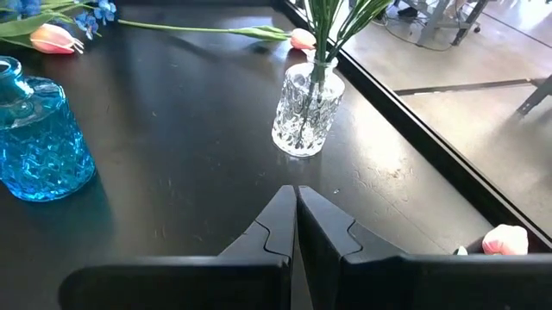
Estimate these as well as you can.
does the camera sit more than 40 centimetres from the point at (224, 243) No.
Which is nearer to the camera, would you say: the point at (78, 214) or the point at (398, 239)? point at (78, 214)
Which one's nearer, the point at (261, 263) or the point at (316, 254)? point at (261, 263)
What depth would a depth sensor at the camera report for the point at (279, 56)? Report lengths in cm. Leave out the unit. 47.7
What's the distance to the point at (456, 161) from the camera position? Report lengths in cm. Leave out the unit. 33.7
